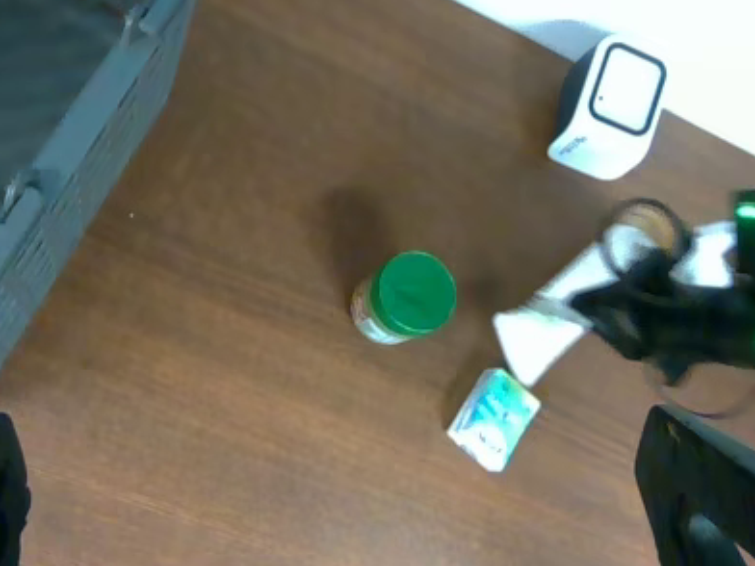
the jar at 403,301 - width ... 63 mm
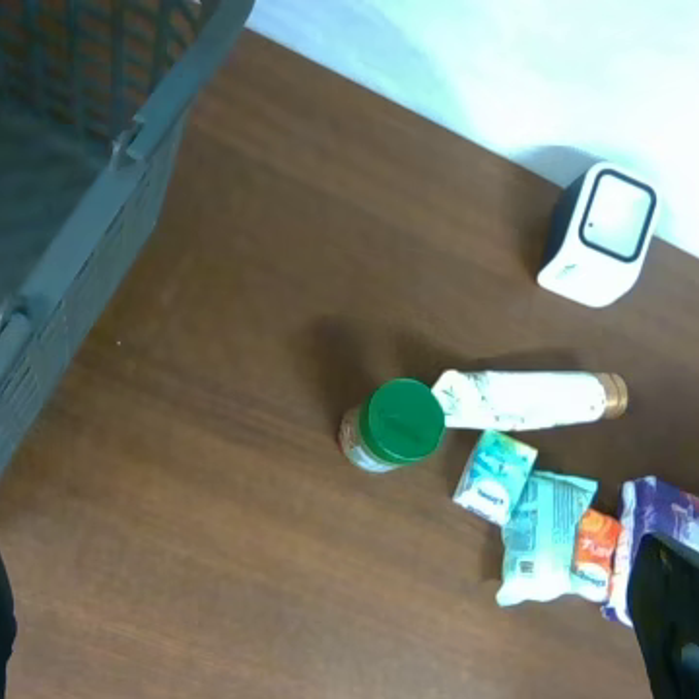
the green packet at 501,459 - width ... 55 mm
